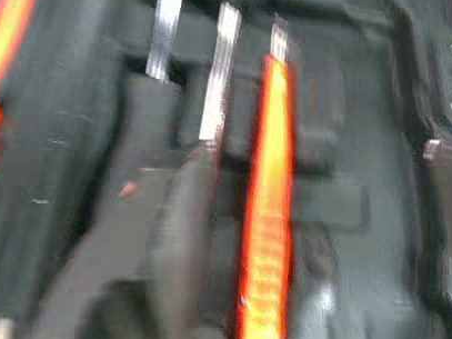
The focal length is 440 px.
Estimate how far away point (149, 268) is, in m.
0.062
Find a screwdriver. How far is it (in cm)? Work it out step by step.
Location: (267, 227)
Edges: (248, 200), (289, 202)
Size in the image = sqrt((289 - 248)^2 + (202 - 200)^2) = 41 px
Real size: about 1.3 cm
Distance = focal length * real size / size in the image = 440 * 1.3 / 41 = 14.0 cm
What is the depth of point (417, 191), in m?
0.168
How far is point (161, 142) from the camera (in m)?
0.141
